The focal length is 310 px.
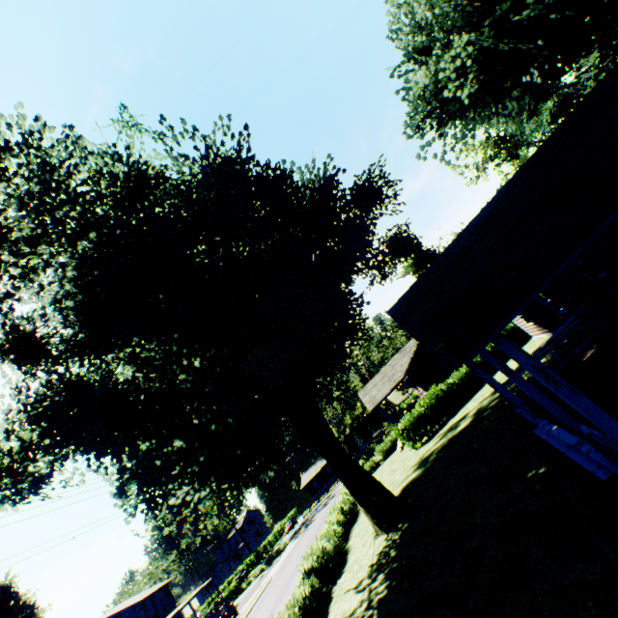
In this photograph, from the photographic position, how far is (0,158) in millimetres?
10805

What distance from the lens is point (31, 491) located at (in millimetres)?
10156

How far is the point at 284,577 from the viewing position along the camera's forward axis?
26719mm

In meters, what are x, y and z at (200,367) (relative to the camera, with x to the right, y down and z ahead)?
(-3.74, 2.01, 10.64)

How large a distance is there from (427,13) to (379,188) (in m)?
8.95

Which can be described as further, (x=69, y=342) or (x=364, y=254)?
(x=364, y=254)

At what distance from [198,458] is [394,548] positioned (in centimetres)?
843

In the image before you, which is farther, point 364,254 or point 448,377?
point 448,377

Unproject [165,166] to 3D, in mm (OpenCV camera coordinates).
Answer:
(-6040, -5999, 13016)

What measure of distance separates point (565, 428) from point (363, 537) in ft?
42.5

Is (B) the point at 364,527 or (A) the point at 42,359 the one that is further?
(B) the point at 364,527

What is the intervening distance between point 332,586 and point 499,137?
51158mm

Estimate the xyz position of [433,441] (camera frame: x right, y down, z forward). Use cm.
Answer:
(870, 931, 2167)

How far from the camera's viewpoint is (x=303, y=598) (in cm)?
1342

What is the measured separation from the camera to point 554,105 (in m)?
19.9

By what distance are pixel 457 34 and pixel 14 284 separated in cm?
2166

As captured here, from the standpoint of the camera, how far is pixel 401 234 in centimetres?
2142

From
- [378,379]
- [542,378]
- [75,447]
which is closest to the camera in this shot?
[542,378]

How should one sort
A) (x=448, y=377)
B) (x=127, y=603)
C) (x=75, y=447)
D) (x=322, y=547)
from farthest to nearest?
(x=127, y=603) > (x=448, y=377) > (x=322, y=547) > (x=75, y=447)

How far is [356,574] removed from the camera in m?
13.2

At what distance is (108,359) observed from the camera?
36.9ft

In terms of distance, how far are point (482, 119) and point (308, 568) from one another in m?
26.8

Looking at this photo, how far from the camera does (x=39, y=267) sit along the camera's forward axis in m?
10.7
